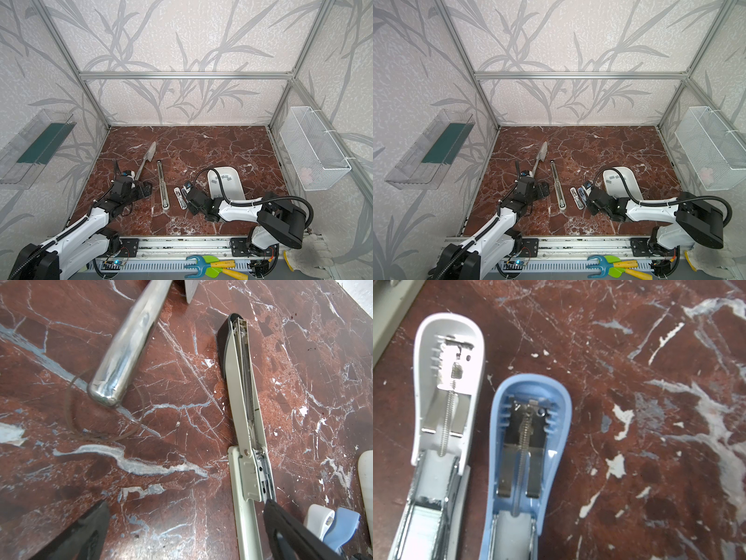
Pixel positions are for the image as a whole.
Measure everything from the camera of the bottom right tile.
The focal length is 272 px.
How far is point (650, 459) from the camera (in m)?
0.131
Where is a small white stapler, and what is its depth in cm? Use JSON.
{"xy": [436, 445], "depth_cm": 11.6}
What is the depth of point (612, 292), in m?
0.156
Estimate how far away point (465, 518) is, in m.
0.124
